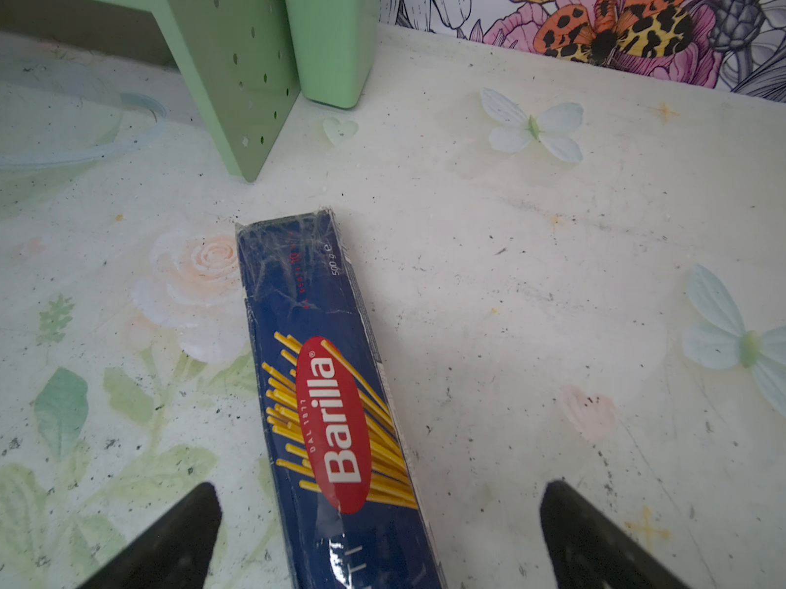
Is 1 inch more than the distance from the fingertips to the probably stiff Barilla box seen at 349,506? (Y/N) N.
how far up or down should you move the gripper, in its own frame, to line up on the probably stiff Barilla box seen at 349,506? 5.8 cm down.
